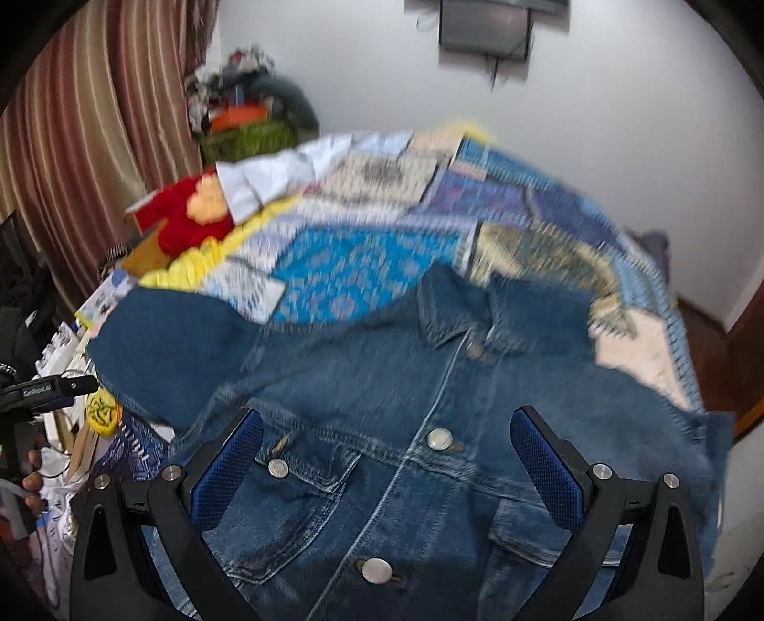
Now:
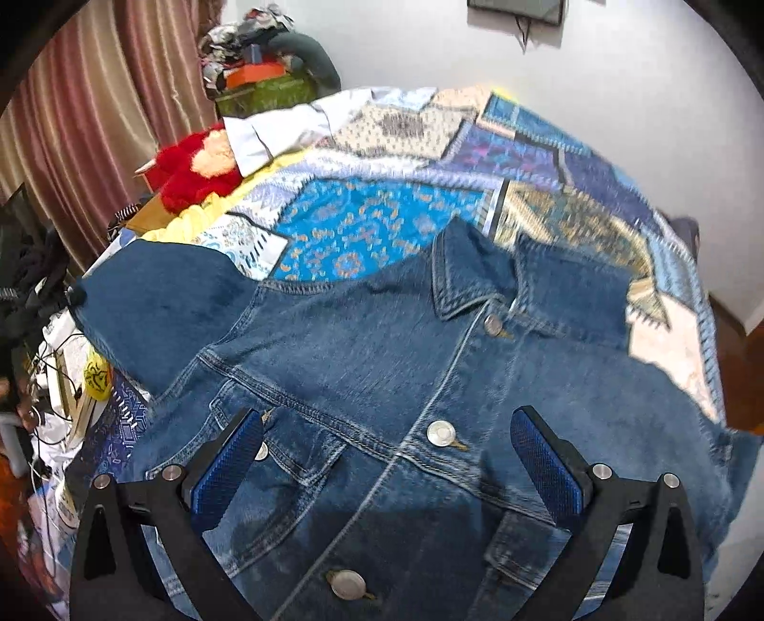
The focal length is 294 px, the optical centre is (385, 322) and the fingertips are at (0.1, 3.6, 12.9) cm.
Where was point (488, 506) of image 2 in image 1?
[485, 495]
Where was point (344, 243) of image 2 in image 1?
[337, 286]
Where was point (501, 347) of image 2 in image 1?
[482, 367]
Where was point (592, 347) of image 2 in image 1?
[562, 360]
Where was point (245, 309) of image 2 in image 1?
[252, 349]
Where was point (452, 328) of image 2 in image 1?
[440, 354]
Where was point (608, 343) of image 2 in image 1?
[575, 355]
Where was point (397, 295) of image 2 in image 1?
[390, 330]
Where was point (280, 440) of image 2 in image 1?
[299, 458]
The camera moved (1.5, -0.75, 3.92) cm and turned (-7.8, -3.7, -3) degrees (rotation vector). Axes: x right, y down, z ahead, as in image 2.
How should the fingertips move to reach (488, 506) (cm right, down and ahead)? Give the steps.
Same point in image 1: (485, 495)
Lens distortion: significant, but it mostly cancels in the depth
Without the rotation = (485, 495) rotated by (7.8, 3.7, 3) degrees = (491, 453)
Parallax in y = 453 − 506 = -53 px
Pixels from centre = 453 − 322 = 131 px
Depth = (focal length × move down − pixels from centre × move ahead) ÷ parallax = (294 × (-0.75) − 131 × 3.92) ÷ (-53) = (-220.5 − 513.52) ÷ (-53) = -734.02 ÷ (-53) = 13.8 cm
Right of the camera ≈ 5.9 cm
Down from the camera ≈ 10.6 cm
From the fingertips = (right, down, depth) − fingertips = (5.9, 10.6, 13.8) − (0.1, 3.6, 12.9) = (5.8, 7.0, 0.9) cm
Between the fingers? no
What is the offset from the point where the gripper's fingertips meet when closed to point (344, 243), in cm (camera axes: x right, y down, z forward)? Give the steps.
Same point in image 1: (337, 286)
Lens distortion: too large to triangulate
Depth ≈ 34.0 cm
Right of the camera ≈ -5.0 cm
Down from the camera ≈ -9.4 cm
From the fingertips = (right, down, depth) − fingertips = (-5.0, -9.4, 34.0) − (0.1, 3.6, 12.9) = (-5.1, -13.0, 21.1) cm
Between the fingers? no
